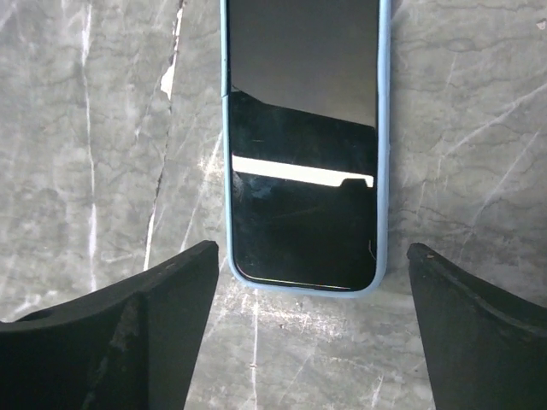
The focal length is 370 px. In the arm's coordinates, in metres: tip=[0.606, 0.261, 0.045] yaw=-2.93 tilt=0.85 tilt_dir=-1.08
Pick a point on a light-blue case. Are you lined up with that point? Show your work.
Light-blue case: pixel (384, 36)
Spot straight below the gripper: (326, 242)
Error right in the image ≈ 0.026 m
Error up in the image ≈ 0.087 m
Image right, in the arm's axes = (cos(yaw), sin(yaw)) = (cos(-2.93), sin(-2.93)) = (-0.978, -0.210)
Image up, in the arm's axes = (-sin(yaw), cos(yaw)) = (0.210, -0.978)
Move = error right × image right + error up × image up = 0.026 × (-0.978, -0.210) + 0.087 × (0.210, -0.978) = (-0.007, -0.091) m
New position = tip + move = (0.606, 0.261) + (-0.007, -0.091) = (0.599, 0.170) m
Length of the move = √((-0.007)² + (-0.091)²) = 0.091 m
Lined up (within 0.02 m)? 0.091 ≥ 0.02, so no
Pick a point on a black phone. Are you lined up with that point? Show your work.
Black phone: pixel (305, 47)
Spot straight below the gripper: (326, 242)
Error right in the image ≈ -0.008 m
Error up in the image ≈ 0.086 m
Image right, in the arm's axes = (cos(yaw), sin(yaw)) = (cos(-2.93), sin(-2.93)) = (-0.978, -0.210)
Image up, in the arm's axes = (-sin(yaw), cos(yaw)) = (0.210, -0.978)
Move = error right × image right + error up × image up = -0.008 × (-0.978, -0.210) + 0.086 × (0.210, -0.978) = (0.026, -0.082) m
New position = tip + move = (0.606, 0.261) + (0.026, -0.082) = (0.632, 0.179) m
Length of the move = √(0.026² + (-0.082)²) = 0.086 m
Lined up (within 0.02 m)? 0.086 ≥ 0.02, so no
